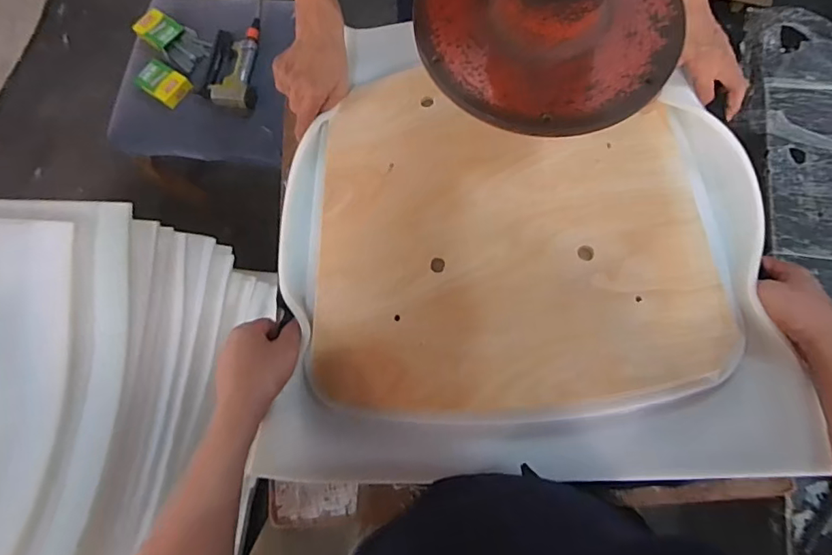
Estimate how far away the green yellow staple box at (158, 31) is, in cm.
123.8
